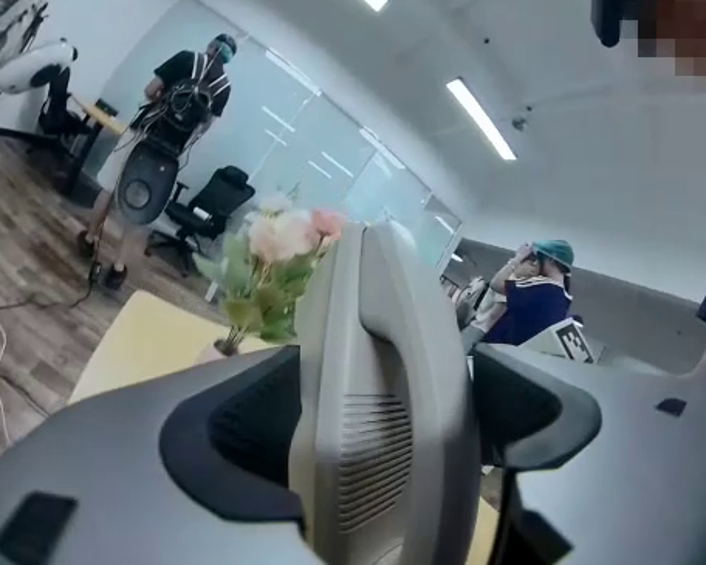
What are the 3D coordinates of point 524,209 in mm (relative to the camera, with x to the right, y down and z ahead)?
(2921, -1161, 3212)

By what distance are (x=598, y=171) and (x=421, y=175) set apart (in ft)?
9.576

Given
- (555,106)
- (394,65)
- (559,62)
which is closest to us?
(559,62)

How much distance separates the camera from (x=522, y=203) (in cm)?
325.3

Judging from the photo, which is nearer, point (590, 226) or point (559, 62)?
point (559, 62)

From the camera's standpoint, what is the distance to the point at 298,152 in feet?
8.624

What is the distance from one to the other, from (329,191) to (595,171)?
4143 millimetres

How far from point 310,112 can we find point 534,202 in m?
3.832

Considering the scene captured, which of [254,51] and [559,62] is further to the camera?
[254,51]

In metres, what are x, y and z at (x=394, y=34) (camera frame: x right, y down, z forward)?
(0.447, -3.404, 2.100)

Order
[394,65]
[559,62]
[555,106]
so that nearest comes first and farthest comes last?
1. [559,62]
2. [555,106]
3. [394,65]

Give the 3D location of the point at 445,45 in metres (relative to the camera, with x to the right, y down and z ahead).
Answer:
(1.110, -3.044, 1.912)

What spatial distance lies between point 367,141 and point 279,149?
121.1 centimetres

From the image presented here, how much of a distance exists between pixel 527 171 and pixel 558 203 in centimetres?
101.7

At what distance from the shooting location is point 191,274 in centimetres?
218.5

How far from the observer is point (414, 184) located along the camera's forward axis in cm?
333.7

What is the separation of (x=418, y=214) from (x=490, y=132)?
5.587 feet

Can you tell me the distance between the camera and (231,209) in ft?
7.662

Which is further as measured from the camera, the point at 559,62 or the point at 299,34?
the point at 299,34

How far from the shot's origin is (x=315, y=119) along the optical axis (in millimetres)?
2540

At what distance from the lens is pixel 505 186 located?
3604mm

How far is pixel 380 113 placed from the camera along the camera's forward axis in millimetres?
2773

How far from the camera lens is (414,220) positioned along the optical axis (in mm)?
3549
